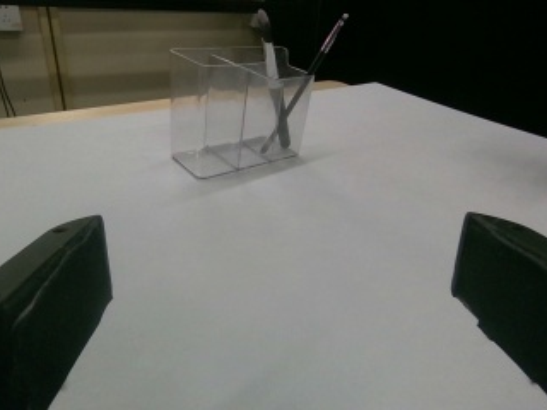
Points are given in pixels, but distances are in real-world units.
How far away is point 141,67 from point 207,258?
1.470m

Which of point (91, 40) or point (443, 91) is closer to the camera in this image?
point (443, 91)

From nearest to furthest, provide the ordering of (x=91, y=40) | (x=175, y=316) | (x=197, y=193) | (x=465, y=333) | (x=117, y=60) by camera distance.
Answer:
(x=175, y=316), (x=465, y=333), (x=197, y=193), (x=91, y=40), (x=117, y=60)

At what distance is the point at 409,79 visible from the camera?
47.76 inches

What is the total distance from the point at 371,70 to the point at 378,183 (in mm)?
1090

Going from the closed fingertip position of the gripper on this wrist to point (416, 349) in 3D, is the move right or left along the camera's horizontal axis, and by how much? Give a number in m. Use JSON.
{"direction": "right", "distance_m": 0.077}

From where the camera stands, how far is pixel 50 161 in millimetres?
321

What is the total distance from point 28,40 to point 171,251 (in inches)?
52.12

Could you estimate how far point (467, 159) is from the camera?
45.9cm

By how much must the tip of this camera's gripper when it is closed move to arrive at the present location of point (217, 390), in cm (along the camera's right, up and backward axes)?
(-2.7, -7.8, -5.6)

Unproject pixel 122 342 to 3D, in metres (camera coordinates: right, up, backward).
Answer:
(-0.077, -0.070, -0.182)

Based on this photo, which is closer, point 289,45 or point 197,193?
point 197,193

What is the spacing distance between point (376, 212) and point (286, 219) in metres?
0.084

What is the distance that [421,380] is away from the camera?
192 mm

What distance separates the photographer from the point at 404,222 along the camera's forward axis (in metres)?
0.319

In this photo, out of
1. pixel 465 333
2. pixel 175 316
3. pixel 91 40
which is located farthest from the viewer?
pixel 91 40

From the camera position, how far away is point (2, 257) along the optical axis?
217 mm

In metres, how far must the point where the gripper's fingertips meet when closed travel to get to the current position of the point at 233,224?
0.171

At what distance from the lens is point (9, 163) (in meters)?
0.308

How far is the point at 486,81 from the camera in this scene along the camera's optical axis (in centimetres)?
101.5

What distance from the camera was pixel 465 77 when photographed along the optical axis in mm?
1058

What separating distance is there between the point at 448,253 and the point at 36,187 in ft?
1.072

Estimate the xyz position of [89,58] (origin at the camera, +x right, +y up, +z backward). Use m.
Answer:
(-0.690, 0.548, -1.336)

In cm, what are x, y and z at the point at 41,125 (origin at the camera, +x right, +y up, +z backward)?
(-25.0, 8.6, -38.0)

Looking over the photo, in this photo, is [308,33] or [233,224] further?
[308,33]

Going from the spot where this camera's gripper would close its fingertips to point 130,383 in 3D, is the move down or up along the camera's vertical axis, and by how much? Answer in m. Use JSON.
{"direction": "down", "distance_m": 0.075}

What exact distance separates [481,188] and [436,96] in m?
0.853
